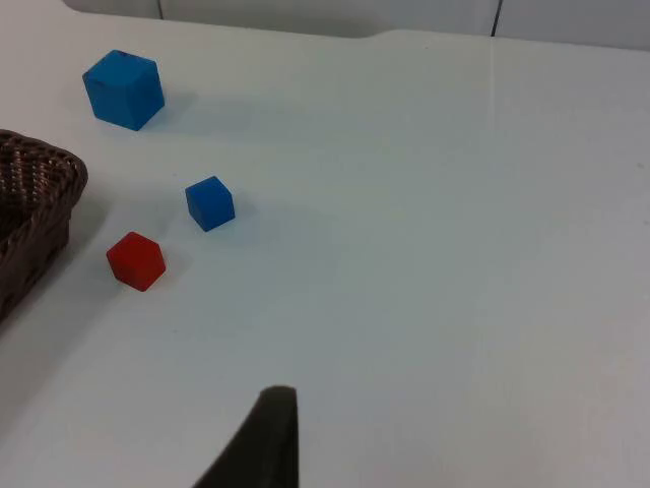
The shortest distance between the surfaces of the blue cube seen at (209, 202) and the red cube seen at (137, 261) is 46 millimeters.
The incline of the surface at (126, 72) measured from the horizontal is 1°.
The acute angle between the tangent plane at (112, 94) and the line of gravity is 2°.
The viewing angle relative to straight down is 42°.
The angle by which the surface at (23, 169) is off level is 60°.
